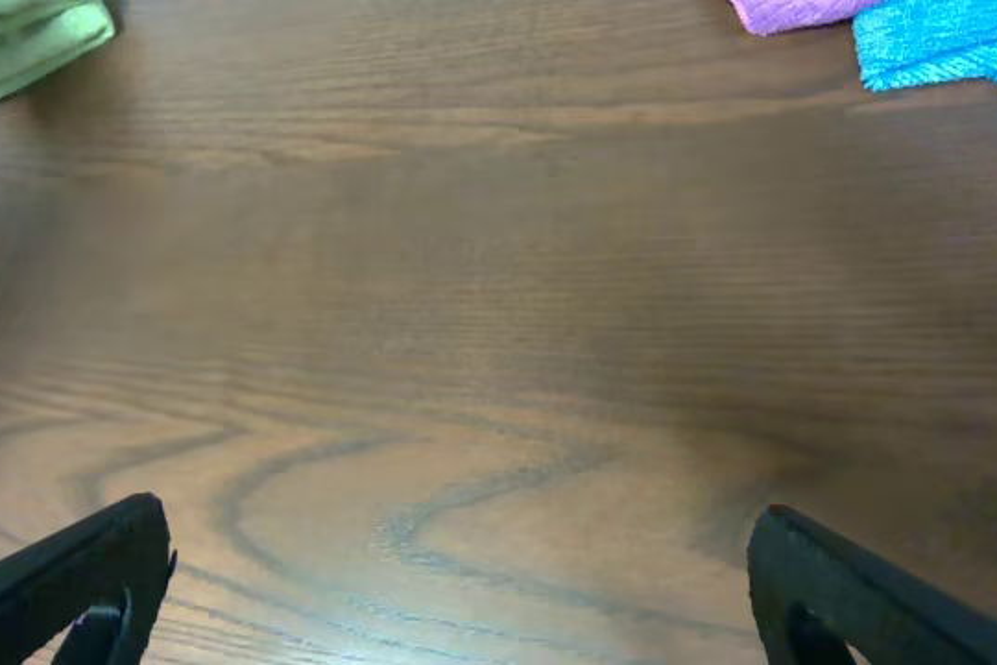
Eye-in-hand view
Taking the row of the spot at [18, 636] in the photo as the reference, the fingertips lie above it.
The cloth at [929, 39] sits 13.3 in from the gripper's fingertips.
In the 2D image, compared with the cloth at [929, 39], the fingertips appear lower.
